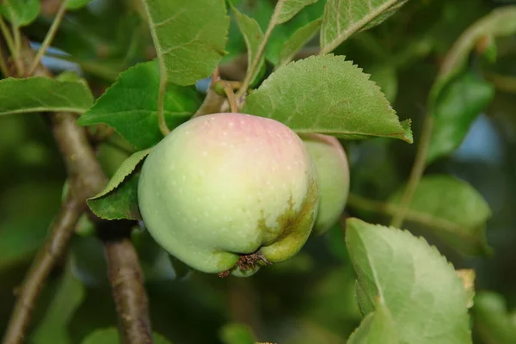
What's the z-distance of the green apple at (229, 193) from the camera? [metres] ~0.381 metres
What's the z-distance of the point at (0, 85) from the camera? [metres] ~0.421 metres
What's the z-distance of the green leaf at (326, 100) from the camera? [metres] ~0.407 metres
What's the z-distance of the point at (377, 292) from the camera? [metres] ~0.399 metres
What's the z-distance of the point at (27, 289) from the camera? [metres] ~0.492 metres
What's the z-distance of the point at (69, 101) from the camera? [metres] ~0.446 metres
